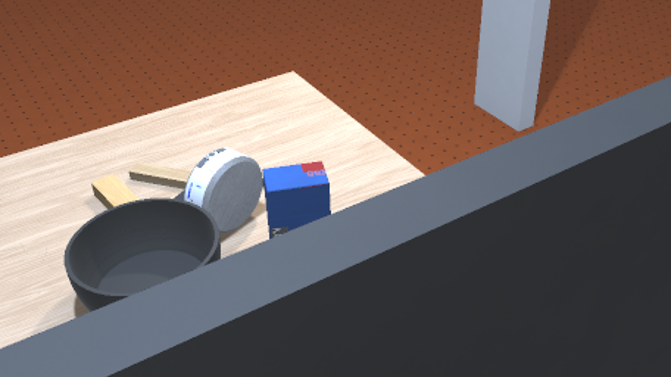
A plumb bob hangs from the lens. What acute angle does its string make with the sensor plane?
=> 36 deg
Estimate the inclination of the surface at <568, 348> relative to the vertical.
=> 0 deg
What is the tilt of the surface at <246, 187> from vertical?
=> 0 deg
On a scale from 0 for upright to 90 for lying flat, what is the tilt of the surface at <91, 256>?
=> 14 deg
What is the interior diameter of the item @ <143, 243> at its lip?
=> 13.0 centimeters
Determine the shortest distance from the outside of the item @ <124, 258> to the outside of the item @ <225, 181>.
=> 0.5 centimeters
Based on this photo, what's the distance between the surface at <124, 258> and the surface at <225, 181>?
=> 12.7 centimeters
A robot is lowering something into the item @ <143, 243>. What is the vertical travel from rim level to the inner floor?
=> 5.4 centimeters
